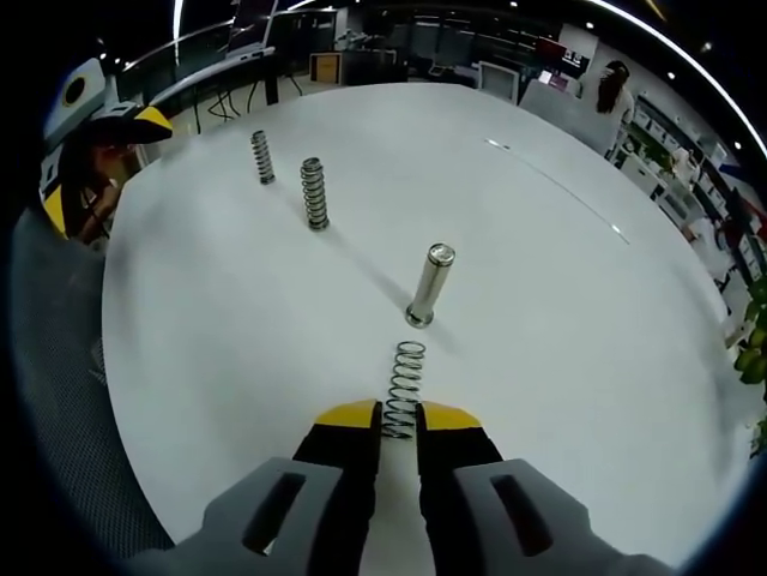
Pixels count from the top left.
[INFO] the loose spring at (408, 382) grip opening: 0.017 meters
